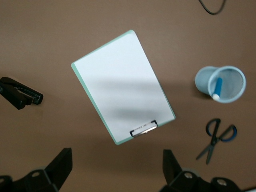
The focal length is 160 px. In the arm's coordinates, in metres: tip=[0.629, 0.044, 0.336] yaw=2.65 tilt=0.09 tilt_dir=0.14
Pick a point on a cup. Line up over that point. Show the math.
Cup: at (229, 71)
Going straight down, the gripper lands at: (131, 97)
Offset right in the picture ≈ 0.258 m
Offset up in the picture ≈ 0.079 m
Picture right, in the arm's axes = (cos(yaw), sin(yaw)) = (cos(2.65), sin(2.65)) = (-0.882, 0.472)
Picture up, in the arm's axes = (-sin(yaw), cos(yaw)) = (-0.472, -0.882)
Move = offset right * picture right + offset up * picture up = 0.258 * (-0.882, 0.472) + 0.079 * (-0.472, -0.882) = (-0.265, 0.052) m
New position = tip + move = (0.629, 0.044) + (-0.265, 0.052) = (0.364, 0.096) m
Distance to move = sqrt((-0.265)^2 + 0.052^2) = 0.270 m
Lined up already (within 0.02 m)? 0.270 >= 0.02, so no
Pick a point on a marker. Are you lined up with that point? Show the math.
Marker: at (217, 88)
Going straight down, the gripper lands at: (131, 97)
Offset right in the picture ≈ 0.220 m
Offset up in the picture ≈ 0.038 m
Picture right, in the arm's axes = (cos(yaw), sin(yaw)) = (cos(2.65), sin(2.65)) = (-0.882, 0.472)
Picture up, in the arm's axes = (-sin(yaw), cos(yaw)) = (-0.472, -0.882)
Move = offset right * picture right + offset up * picture up = 0.220 * (-0.882, 0.472) + 0.038 * (-0.472, -0.882) = (-0.212, 0.070) m
New position = tip + move = (0.629, 0.044) + (-0.212, 0.070) = (0.417, 0.114) m
Distance to move = sqrt((-0.212)^2 + 0.070^2) = 0.223 m
Lined up (within 0.02 m)? 0.223 >= 0.02, so no
